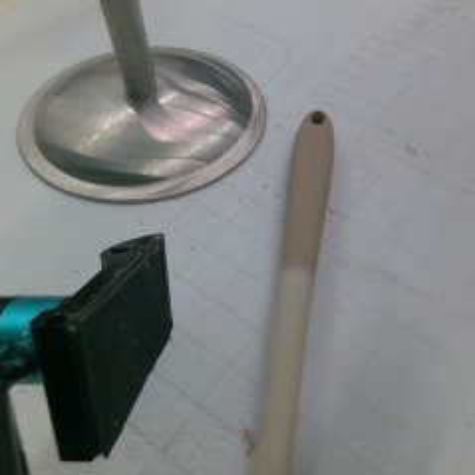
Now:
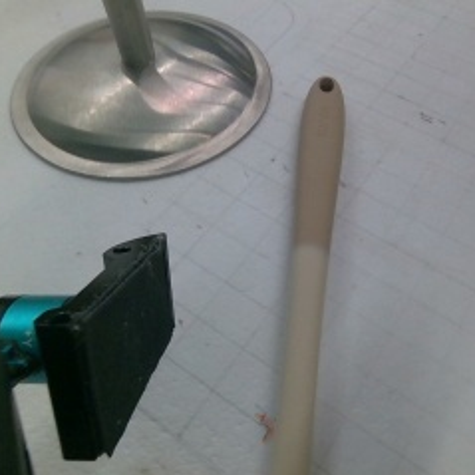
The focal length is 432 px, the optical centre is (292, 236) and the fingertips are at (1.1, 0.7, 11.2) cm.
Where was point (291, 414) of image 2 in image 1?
[274, 426]
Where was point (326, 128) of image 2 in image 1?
[316, 158]
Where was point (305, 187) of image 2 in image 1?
[294, 213]
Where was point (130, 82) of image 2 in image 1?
[132, 111]
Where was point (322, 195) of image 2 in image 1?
[310, 220]
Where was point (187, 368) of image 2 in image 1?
[175, 383]
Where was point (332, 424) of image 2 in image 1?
[314, 441]
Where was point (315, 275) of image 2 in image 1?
[300, 295]
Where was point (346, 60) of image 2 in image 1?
[338, 96]
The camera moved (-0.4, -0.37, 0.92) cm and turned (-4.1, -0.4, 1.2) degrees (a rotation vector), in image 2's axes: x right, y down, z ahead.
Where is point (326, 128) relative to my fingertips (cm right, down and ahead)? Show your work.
Same point in image 1: (316, 158)
Lens distortion: small
Corrected for the turn = (316, 158) rotated by (4.1, 0.4, -1.2) degrees = (317, 125)
Disparity in x = 317 - 326 = -9 px, too small to triangulate
Estimated depth ≈ 22.8 cm
Right of the camera = (x - centre x) × depth / focal length = (326 - 292) × 22.8 / 432 = 1.8 cm
Down from the camera = (y - centre y) × depth / focal length = (128 - 236) × 22.8 / 432 = -5.7 cm
From the fingertips = (right, down, depth) - fingertips = (1.8, -5.7, 22.8) - (1.1, 0.7, 11.2) = (0.7, -6.4, 11.6) cm
Would the fingertips close on that exact spot? no
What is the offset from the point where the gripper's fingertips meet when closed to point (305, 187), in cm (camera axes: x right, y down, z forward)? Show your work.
Same point in image 1: (294, 213)
Lens distortion: small
Corrected for the turn = (294, 213) rotated by (4.1, 0.4, -1.2) degrees = (296, 182)
Disparity in x = 296 - 305 = -9 px, too small to triangulate
Estimated depth ≈ 20.9 cm
Right of the camera = (x - centre x) × depth / focal length = (305 - 292) × 20.9 / 432 = 0.6 cm
Down from the camera = (y - centre y) × depth / focal length = (187 - 236) × 20.9 / 432 = -2.4 cm
From the fingertips = (right, down, depth) - fingertips = (0.6, -2.4, 20.9) - (1.1, 0.7, 11.2) = (-0.5, -3.1, 9.7) cm
Would the fingertips close on that exact spot? no
